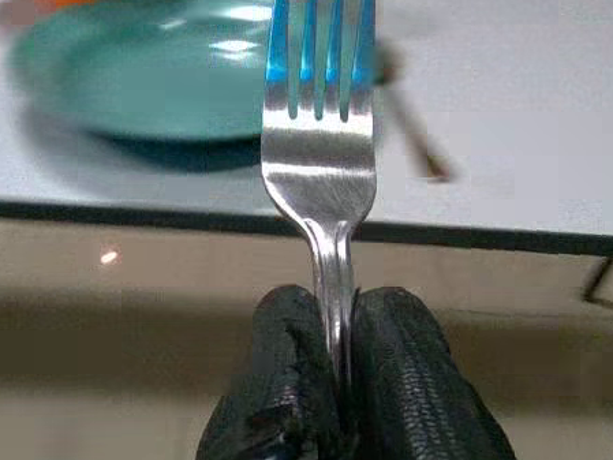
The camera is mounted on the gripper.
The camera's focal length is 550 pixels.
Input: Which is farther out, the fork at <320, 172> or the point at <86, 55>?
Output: point at <86, 55>
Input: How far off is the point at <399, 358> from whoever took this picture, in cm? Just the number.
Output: 7
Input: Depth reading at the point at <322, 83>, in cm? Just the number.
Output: 13
